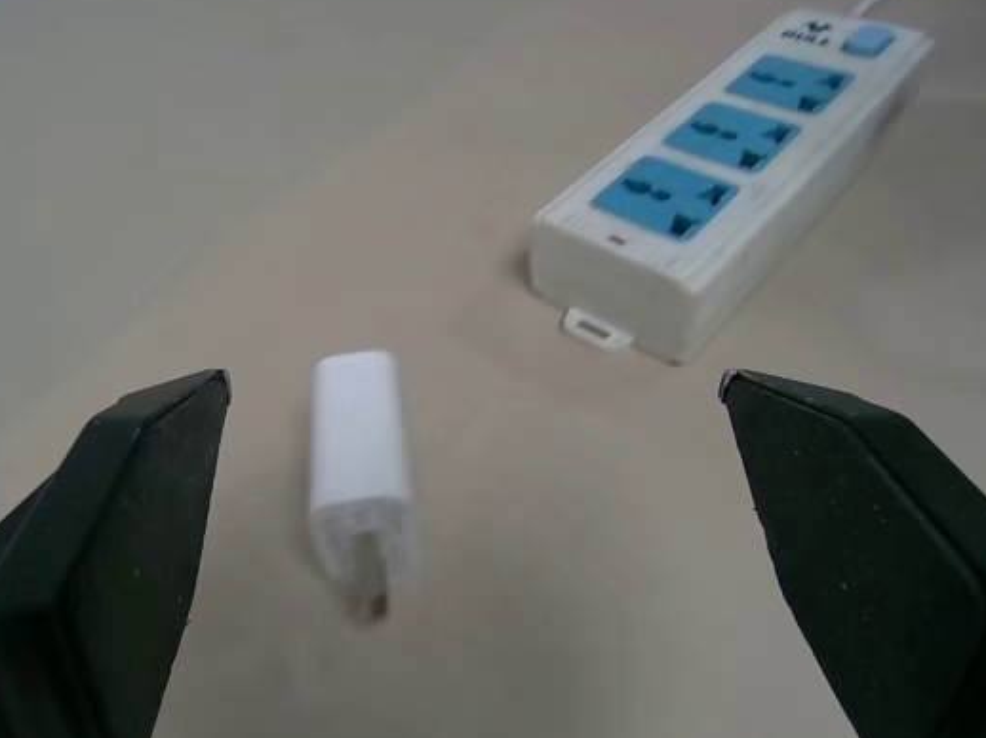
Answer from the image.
Question: How far would I have to move to get from the strip at (735, 174) to the charger at (360, 476) in a straight line (centimetres)?
Answer: ~15.8 cm

Question: Set the gripper width for the charger at (360, 476): how wide is it (centimetres)?
Answer: ~2.5 cm

Question: Can u tell how long the charger at (360, 476) is
Report lengths in centimetres.
Answer: ~7.2 cm

Question: How much distance separates the camera from the charger at (360, 476) (centimetres)?
Answer: ~18.4 cm

